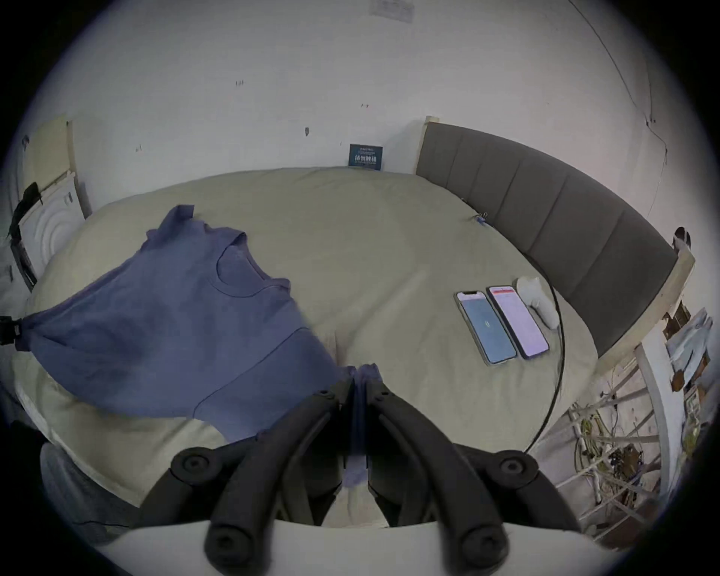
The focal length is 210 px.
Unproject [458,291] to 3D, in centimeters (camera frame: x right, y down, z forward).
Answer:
(17.8, 0.6, 36.0)

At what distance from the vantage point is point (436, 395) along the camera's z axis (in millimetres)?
228

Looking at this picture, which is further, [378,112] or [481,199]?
[378,112]

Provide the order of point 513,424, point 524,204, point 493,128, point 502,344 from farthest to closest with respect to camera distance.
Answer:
point 493,128 > point 524,204 > point 502,344 > point 513,424

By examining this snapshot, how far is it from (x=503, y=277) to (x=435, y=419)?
34.2cm

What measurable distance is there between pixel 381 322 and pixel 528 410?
263 millimetres

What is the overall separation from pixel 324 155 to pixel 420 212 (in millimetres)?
685

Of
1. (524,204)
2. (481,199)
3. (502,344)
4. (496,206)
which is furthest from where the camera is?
(481,199)

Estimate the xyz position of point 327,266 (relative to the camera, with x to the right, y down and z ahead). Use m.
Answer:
(-0.056, -0.037, 0.362)

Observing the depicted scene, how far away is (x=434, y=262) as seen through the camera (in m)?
0.405

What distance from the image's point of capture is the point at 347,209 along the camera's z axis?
21.06 inches

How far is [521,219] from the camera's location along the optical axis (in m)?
0.451

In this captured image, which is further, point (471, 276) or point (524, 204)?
point (524, 204)

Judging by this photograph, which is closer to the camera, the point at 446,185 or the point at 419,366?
the point at 419,366

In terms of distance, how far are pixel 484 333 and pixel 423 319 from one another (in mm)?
107

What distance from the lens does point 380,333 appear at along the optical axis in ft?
0.923

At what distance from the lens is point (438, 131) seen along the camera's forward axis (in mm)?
759

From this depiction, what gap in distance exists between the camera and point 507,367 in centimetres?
25.9

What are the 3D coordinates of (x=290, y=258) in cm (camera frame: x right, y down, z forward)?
(-12.4, -5.3, 36.4)

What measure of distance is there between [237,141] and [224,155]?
0.101 metres

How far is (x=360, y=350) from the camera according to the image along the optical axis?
26.0 cm

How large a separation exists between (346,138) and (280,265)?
90.2cm

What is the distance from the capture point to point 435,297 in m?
0.342
